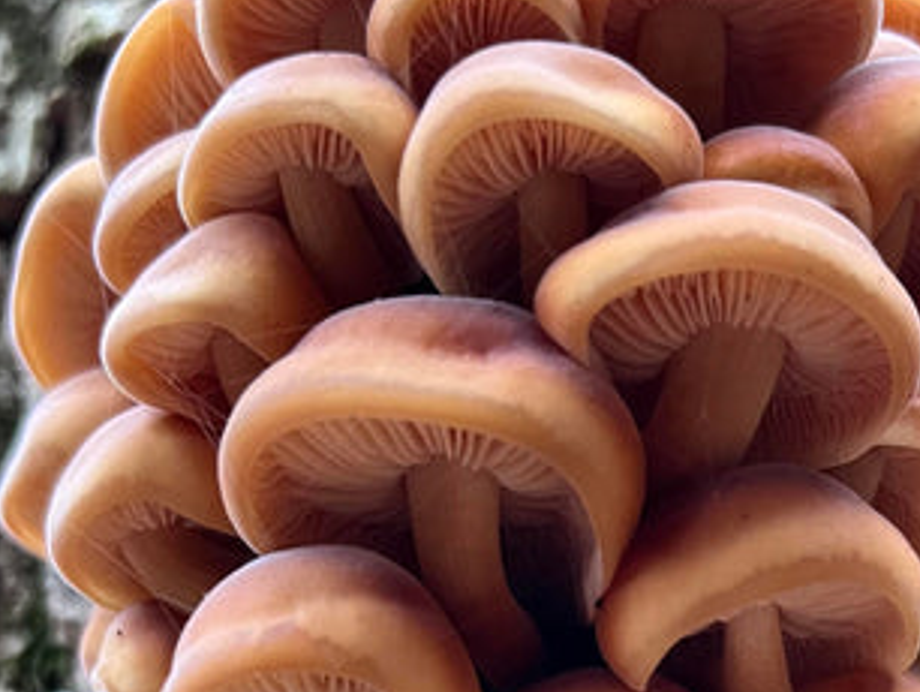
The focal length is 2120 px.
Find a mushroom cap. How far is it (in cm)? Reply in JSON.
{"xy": [437, 413], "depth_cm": 20.5}
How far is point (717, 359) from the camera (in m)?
0.23
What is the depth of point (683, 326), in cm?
22.3
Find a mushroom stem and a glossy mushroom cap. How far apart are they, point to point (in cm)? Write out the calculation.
Mushroom stem: pixel (470, 567), depth ~ 23.5 cm
Glossy mushroom cap: pixel (741, 326), depth ~ 22.2 cm
Gap across the image ~ 3.8 cm
Depth gap = 23.5 - 22.2 = 1.3 cm
Distance = sqrt(gap across the image**2 + depth gap**2) = sqrt(3.8**2 + 1.3**2) = 4.0 cm
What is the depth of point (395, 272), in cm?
24.6
